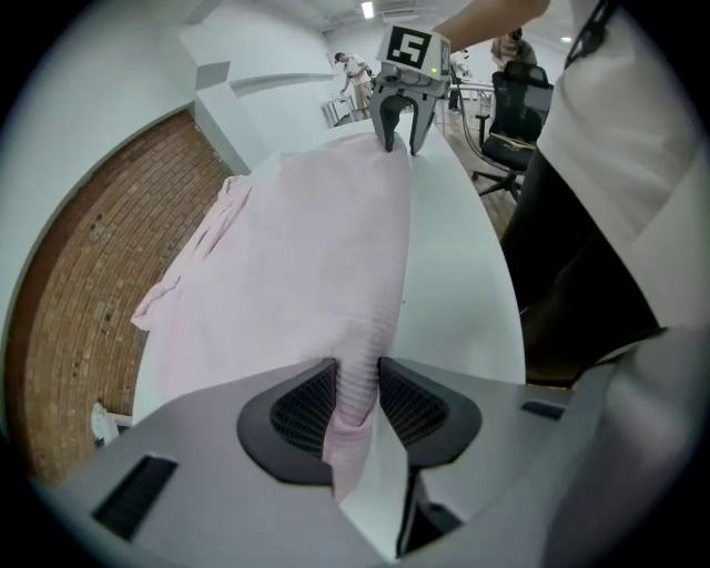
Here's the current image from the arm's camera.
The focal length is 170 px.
From this vantage point, how far off is the spot at pixel column 455, row 251?
1) 12.9 cm
2) 4.1 cm
3) 6.0 cm
4) 8.8 cm
Answer:
1)
From this vantage point, how far off is the spot at pixel column 215, row 219?
1) 32.2 cm
2) 96.8 cm
3) 55.8 cm
4) 18.6 cm
Answer:
1)
From this vantage point, how far off is the spot at pixel column 427, row 355?
1) 29.6 cm
2) 11.5 cm
3) 18.4 cm
4) 47.5 cm
Answer:
2)
From this vantage point, how far off is the spot at pixel column 498, row 201?
1) 55.8 cm
2) 29.2 cm
3) 203.9 cm
4) 106.6 cm
Answer:
4)
From this vantage point, how far off is the spot at pixel column 394, row 142?
1) 37.4 cm
2) 15.8 cm
3) 24.3 cm
4) 57.5 cm
Answer:
3)
From this vantage point, how far off is the spot at pixel column 465, row 301?
1) 10.8 cm
2) 5.2 cm
Answer:
1)
At what distance from the camera does the spot at pixel column 489, row 174 appear?
1) 108.2 cm
2) 173.0 cm
Answer:
1)
Find the distance between the spot at pixel column 394, row 142 and the spot at pixel column 489, row 174.
1) 153.3 cm
2) 93.9 cm
Answer:
1)
